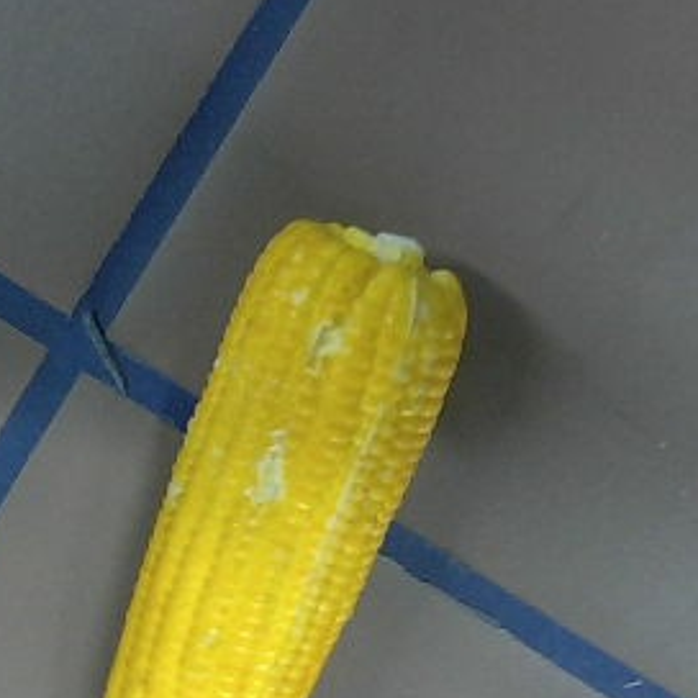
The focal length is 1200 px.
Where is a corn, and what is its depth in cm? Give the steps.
Location: (337, 360)
Edge pixels: (150, 543), (344, 617)
Apparent span = √((344 − 150)² + (617 − 543)²) = 208 px
Physical span ≈ 5.0 cm
Depth = focal length × physical span ÷ apparent span = 1200 × 5.0 ÷ 208 = 28.8 cm
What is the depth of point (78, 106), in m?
0.285
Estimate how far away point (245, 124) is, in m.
0.283
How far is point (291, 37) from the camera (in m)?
0.278
